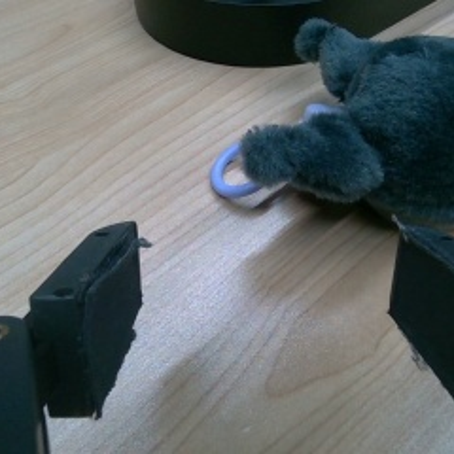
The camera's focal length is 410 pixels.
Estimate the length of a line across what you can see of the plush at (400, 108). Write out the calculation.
Physical size ≈ 5.7 cm
Endpoints: (387, 215), (410, 36)
Size in pixels = √((410 - 387)² + (215 - 36)²) = 180 px
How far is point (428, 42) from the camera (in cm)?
12.7
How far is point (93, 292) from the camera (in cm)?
7.0
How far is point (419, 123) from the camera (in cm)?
11.4
